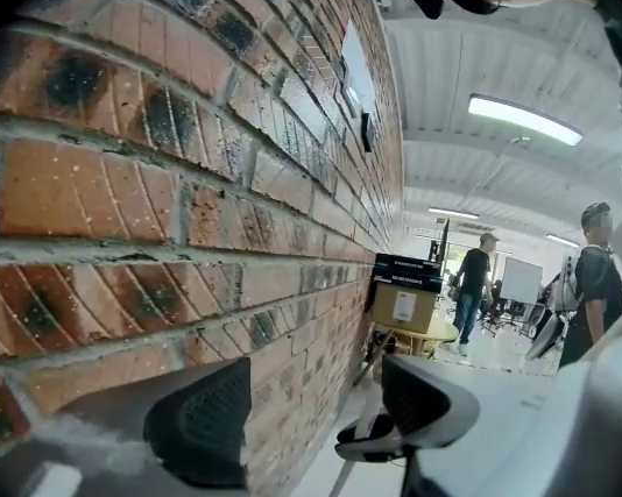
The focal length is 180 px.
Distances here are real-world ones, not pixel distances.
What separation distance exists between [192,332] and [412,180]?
393.6 cm

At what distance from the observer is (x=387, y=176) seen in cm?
94.5

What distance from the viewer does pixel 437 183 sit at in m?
2.911

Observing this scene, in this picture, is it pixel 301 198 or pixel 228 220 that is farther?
pixel 301 198

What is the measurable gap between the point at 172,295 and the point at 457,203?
4.714 metres

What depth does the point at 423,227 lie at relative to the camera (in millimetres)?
4756

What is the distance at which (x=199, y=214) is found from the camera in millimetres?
123

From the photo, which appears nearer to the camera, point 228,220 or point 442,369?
point 442,369

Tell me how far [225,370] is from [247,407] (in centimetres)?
3.7

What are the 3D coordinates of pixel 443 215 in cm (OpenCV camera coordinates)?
(319.3, -86.9, 368.7)

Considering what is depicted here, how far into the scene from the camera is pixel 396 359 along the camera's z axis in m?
0.094

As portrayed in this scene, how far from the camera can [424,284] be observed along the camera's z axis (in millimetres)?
774

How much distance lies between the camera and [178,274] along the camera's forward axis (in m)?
0.111

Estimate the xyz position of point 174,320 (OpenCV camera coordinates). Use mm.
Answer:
(-104, 52, 107)

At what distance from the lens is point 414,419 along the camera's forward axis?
5.8 centimetres

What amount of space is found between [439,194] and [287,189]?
13.762 ft

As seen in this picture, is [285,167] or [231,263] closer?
[231,263]
